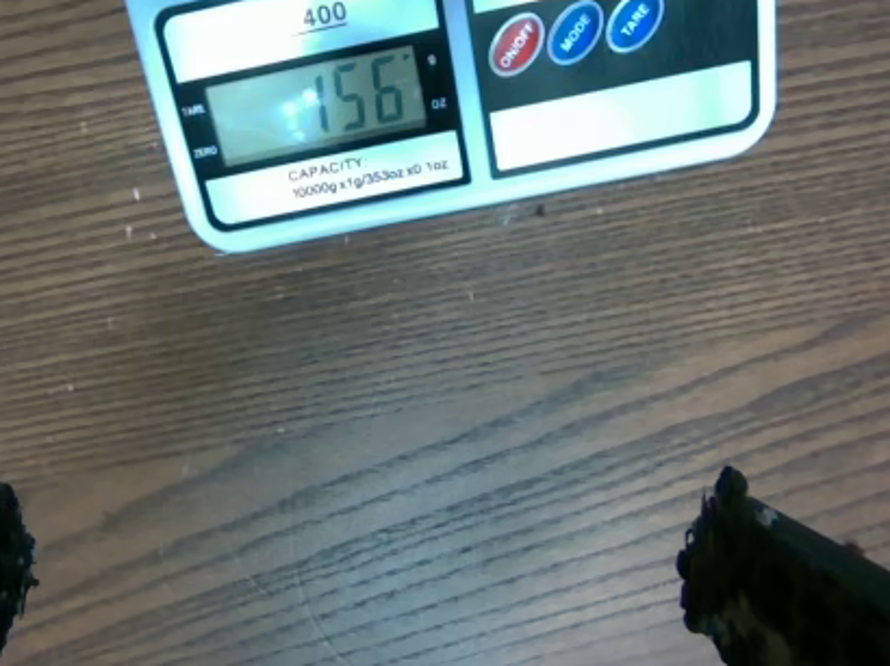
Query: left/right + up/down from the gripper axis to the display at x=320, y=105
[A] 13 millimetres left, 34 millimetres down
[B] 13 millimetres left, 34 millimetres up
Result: [B] 13 millimetres left, 34 millimetres up
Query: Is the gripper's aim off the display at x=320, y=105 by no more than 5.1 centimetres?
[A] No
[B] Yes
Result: [B] Yes
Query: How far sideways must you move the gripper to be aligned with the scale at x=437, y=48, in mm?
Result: 16 millimetres right
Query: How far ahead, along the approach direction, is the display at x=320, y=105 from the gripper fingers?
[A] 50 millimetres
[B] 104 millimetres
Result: [B] 104 millimetres
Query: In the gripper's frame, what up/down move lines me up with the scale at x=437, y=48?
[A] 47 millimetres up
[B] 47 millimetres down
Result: [A] 47 millimetres up
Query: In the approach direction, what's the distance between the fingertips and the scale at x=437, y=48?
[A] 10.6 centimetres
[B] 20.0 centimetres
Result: [A] 10.6 centimetres
